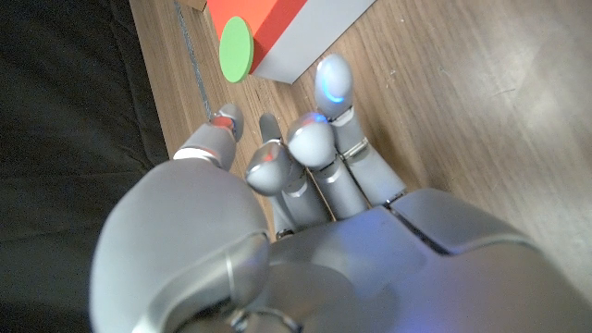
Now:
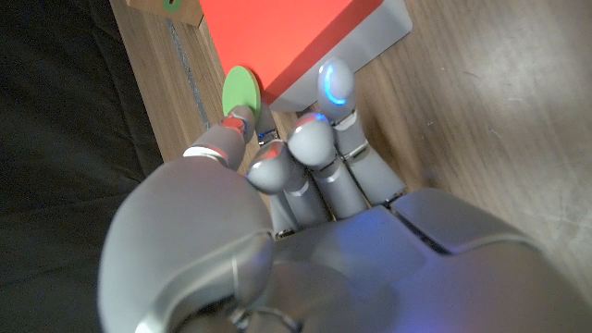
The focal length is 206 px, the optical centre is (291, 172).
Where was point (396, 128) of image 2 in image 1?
[366, 80]
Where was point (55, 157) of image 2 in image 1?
[67, 132]
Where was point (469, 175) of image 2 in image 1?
[427, 114]
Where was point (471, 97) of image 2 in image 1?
[426, 41]
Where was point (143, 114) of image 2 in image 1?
[151, 101]
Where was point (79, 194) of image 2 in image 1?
[85, 168]
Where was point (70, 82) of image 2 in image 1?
[86, 67]
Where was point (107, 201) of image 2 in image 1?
[111, 177]
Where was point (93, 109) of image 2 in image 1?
[105, 93]
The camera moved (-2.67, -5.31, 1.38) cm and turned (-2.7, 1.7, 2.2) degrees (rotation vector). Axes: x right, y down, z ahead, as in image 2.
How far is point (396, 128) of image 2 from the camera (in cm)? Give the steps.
In image 1: (366, 80)
Lens distortion: small, but non-square pixels can throw off triangulation
Estimated depth ≈ 16.7 cm
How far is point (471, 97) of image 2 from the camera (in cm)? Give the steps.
In image 1: (426, 41)
Lens distortion: small, but non-square pixels can throw off triangulation
Estimated depth ≈ 13.4 cm
